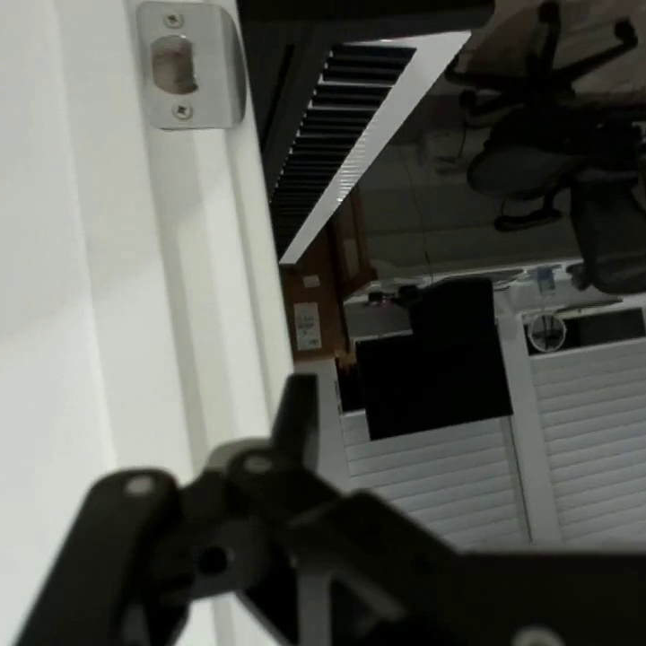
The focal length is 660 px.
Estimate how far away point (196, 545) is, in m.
0.111
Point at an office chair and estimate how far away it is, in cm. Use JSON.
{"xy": [621, 242], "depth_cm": 246.5}
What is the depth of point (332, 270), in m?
3.135
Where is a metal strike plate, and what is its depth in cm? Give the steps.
Pixel: (214, 68)
Endpoints: (141, 67), (243, 60)
Apparent size = sqrt((243 - 141)^2 + (67 - 60)^2) = 102 px
True size ≈ 4.3 cm
Depth = focal length * true size / apparent size = 660 * 4.3 / 102 = 27.8 cm
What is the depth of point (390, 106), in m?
0.908
